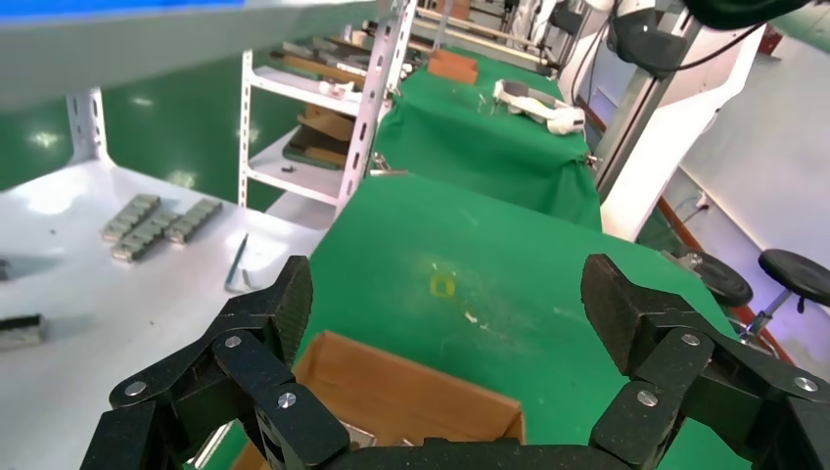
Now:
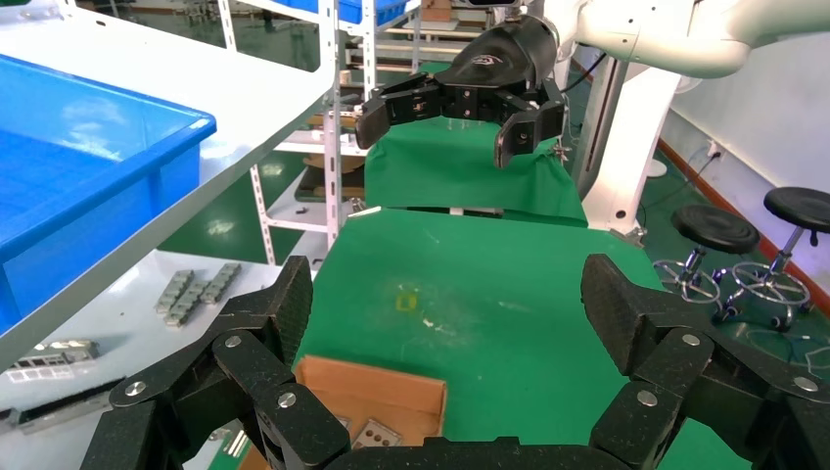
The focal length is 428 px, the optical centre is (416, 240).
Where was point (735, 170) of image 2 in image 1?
[720, 225]
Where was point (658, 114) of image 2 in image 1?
[683, 146]
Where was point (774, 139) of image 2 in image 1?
[766, 202]
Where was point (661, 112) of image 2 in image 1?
[687, 145]
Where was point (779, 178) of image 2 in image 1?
[763, 240]
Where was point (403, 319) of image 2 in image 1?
[440, 307]
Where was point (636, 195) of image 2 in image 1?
[639, 226]
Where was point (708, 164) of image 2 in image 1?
[694, 215]
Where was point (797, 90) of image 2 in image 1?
[797, 159]
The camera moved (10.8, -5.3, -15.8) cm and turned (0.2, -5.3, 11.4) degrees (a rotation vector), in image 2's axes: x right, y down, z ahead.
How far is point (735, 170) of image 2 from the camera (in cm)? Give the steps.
Match in image 1: (720, 225)
Lens distortion: small
Corrected for the turn = (720, 225) rotated by (-0.2, 5.3, -11.4) degrees = (774, 157)
Disparity in x = 774 - 735 = 39 px
Pixels from centre = 774 - 416 = 358 px
Depth = (focal length * move right - pixels from centre * move ahead) / disparity = (428 * 10.8 - 358 * (-15.8)) / 39 = (4622.4 - (-5656.4)) / 39 = 10278.8 / 39 = 263.6 cm
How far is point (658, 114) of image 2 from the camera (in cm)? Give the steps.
Match in image 1: (683, 146)
Lens distortion: small
Corrected for the turn = (683, 146) rotated by (-0.2, 5.3, -11.4) degrees = (715, 84)
Disparity in x = 715 - 658 = 57 px
Pixels from centre = 715 - 416 = 299 px
Depth = (focal length * move right - pixels from centre * move ahead) / disparity = (428 * 10.8 - 299 * (-15.8)) / 57 = (4622.4 - (-4724.2)) / 57 = 9346.6 / 57 = 164.0 cm
